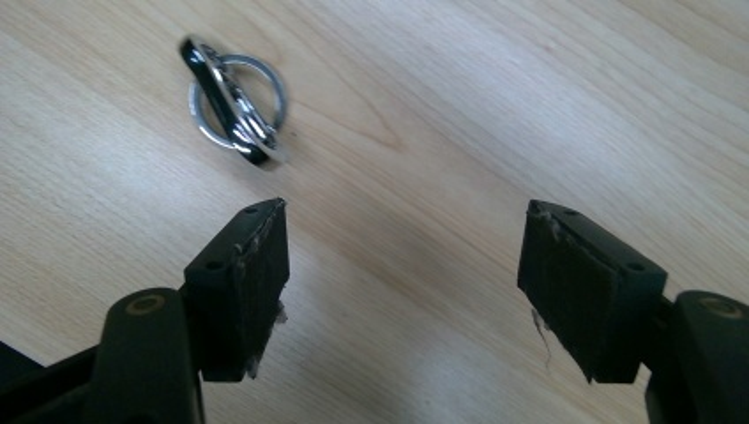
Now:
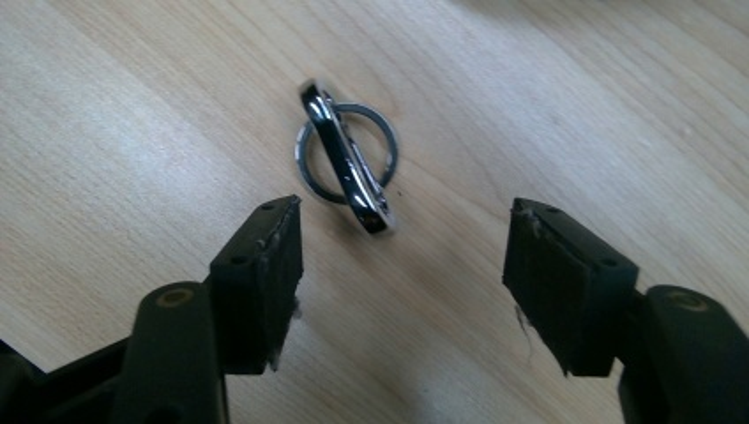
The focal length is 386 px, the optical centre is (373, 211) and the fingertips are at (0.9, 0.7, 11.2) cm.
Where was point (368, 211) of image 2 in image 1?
[252, 147]
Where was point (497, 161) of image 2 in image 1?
[379, 94]
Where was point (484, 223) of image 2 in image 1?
[376, 151]
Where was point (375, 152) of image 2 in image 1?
[265, 99]
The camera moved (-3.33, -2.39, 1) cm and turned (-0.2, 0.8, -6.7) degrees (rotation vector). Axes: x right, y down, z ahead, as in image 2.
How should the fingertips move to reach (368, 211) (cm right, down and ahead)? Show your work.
Match in image 1: (252, 147)
Lens distortion: small
Without the rotation = (252, 147) rotated by (0.2, -0.8, 6.7) degrees = (254, 131)
Disparity in x = 254 - 368 = -114 px
Pixels from centre = 254 - 373 = -119 px
Depth = (focal length * move right - pixels from centre * move ahead) / disparity = (386 * (-3.33) - (-119) * 1) / (-114) = (-1285.38 - (-119)) / (-114) = -1166.38 / (-114) = 10.2 cm
Right of the camera = (x - centre x) * depth / focal length = (368 - 373) * 10.2 / 386 = -0.1 cm
Down from the camera = (y - centre y) * depth / focal length = (211 - 211) * 10.2 / 386 = 0.0 cm
From the fingertips = (right, down, depth) - fingertips = (-0.1, 0.0, 10.2) - (0.9, 0.7, 11.2) = (-1.0, -0.7, -1.0) cm
Between the fingers? yes
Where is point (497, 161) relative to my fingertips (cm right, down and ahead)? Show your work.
Match in image 1: (379, 94)
Lens distortion: small
Without the rotation = (379, 94) rotated by (0.2, -0.8, 6.7) degrees = (387, 94)
Disparity in x = 387 - 497 = -110 px
Pixels from centre = 387 - 373 = 14 px
Depth = (focal length * move right - pixels from centre * move ahead) / disparity = (386 * (-3.33) - 14 * 1) / (-110) = (-1285.38 - 14) / (-110) = -1299.38 / (-110) = 11.8 cm
Right of the camera = (x - centre x) * depth / focal length = (497 - 373) * 11.8 / 386 = 3.8 cm
Down from the camera = (y - centre y) * depth / focal length = (161 - 211) * 11.8 / 386 = -1.5 cm
From the fingertips = (right, down, depth) - fingertips = (3.8, -1.5, 11.8) - (0.9, 0.7, 11.2) = (2.9, -2.2, 0.6) cm
Between the fingers? no
